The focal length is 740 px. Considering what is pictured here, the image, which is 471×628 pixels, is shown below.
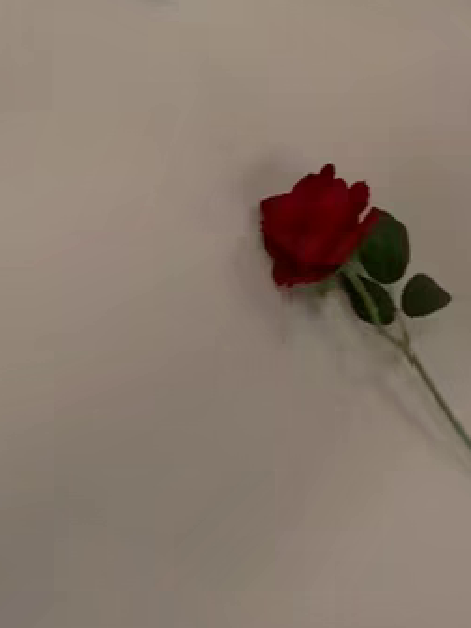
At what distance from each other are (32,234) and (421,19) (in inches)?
20.59

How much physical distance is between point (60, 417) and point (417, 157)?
419 mm

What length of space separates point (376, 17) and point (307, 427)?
0.43 metres

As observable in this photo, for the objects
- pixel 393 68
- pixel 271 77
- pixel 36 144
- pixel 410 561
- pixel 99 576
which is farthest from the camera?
pixel 393 68

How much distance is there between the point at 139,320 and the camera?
45.6 centimetres

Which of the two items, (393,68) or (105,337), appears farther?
(393,68)

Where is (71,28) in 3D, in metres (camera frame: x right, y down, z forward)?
(-0.114, -0.198, 0.493)

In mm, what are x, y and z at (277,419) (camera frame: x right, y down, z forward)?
(28, 68, 491)

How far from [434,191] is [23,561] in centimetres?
46.6

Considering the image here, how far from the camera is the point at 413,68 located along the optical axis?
0.71 metres

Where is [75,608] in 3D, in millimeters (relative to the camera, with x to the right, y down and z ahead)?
(-80, 147, 388)

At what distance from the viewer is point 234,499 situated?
0.46 metres

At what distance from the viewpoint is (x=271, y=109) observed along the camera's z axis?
577mm

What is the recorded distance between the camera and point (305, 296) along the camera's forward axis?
1.761 feet

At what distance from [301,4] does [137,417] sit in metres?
0.42

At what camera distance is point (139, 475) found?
0.43 metres

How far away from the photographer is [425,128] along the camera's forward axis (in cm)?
68.8

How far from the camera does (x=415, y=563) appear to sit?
1.701 feet

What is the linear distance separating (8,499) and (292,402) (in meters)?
0.20

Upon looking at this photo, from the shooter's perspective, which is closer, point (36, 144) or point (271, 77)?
point (36, 144)

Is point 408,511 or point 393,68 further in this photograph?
point 393,68

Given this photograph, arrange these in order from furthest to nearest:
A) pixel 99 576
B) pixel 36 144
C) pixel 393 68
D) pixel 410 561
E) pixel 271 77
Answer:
pixel 393 68 > pixel 271 77 > pixel 410 561 > pixel 36 144 > pixel 99 576

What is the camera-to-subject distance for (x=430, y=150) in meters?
0.68
